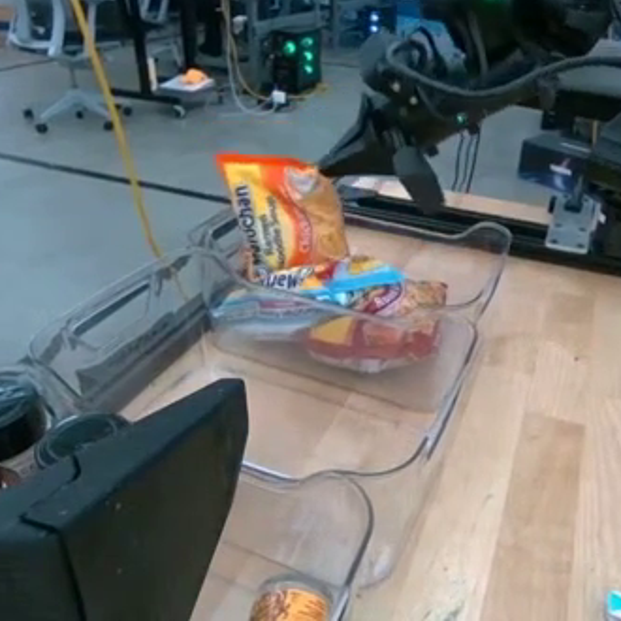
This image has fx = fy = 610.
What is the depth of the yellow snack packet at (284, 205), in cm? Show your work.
Real span ≈ 9.6 cm
Opposite edges: (272, 157), (299, 265)
Span in the image = √((299 - 272)² + (265 - 157)²) = 111 px
Depth = focal length × real span / span in the image = 610 × 9.6 / 111 = 52.8 cm
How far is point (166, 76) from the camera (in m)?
4.332
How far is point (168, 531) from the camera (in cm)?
7.9
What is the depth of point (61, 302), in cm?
212.3
